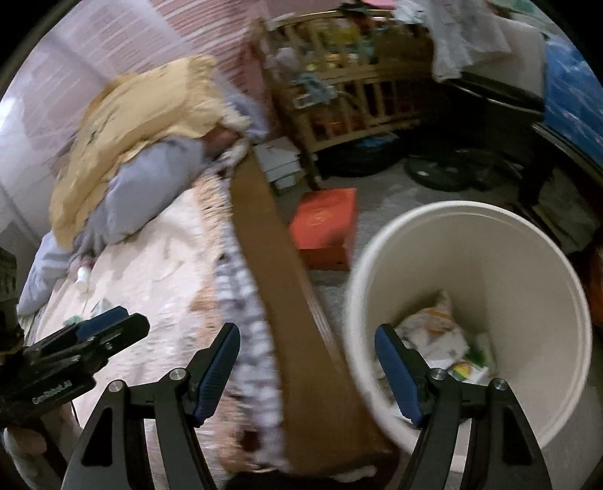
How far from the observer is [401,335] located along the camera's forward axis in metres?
0.317

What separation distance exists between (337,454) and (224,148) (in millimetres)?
542

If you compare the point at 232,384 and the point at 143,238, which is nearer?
the point at 232,384

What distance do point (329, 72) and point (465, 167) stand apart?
0.757 m

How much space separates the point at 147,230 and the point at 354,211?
0.677 m

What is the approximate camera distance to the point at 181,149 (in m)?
0.363

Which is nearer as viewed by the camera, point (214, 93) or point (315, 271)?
point (214, 93)

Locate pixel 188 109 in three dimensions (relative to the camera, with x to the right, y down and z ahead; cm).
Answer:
(-22.4, -30.7, 33.4)

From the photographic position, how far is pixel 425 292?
30.1cm

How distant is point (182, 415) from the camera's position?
53 mm

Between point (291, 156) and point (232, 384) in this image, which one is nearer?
point (232, 384)

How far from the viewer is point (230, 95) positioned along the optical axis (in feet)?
1.979

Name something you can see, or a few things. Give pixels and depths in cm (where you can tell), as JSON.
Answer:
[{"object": "rainbow-printed box", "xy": [467, 371]}, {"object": "wooden crib", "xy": [354, 86], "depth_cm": 74.1}, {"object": "yellow pillow", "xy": [143, 113], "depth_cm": 31.4}, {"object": "cream trash bucket", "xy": [542, 256]}, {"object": "red box", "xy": [326, 226], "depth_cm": 75.7}]

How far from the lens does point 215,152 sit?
426 mm

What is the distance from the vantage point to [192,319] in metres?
0.211

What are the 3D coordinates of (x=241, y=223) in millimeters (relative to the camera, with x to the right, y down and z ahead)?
(-85, -59, 307)

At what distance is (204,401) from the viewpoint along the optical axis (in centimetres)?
6.6

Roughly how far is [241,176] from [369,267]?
12.60 inches
